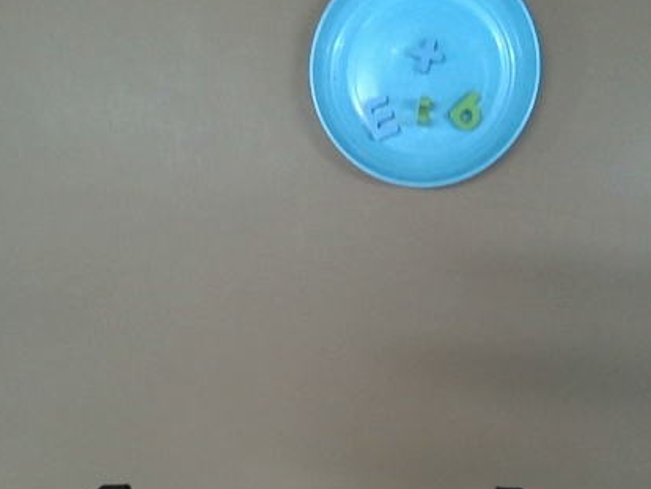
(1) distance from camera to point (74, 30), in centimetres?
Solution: 58.8 centimetres
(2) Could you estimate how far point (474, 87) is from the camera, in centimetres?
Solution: 55.4 centimetres
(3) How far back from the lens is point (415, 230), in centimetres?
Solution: 57.8 centimetres
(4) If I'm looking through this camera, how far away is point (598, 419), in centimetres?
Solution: 58.1 centimetres
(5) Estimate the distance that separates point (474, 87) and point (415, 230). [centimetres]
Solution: 13.9 centimetres
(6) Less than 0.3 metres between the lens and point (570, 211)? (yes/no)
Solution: No
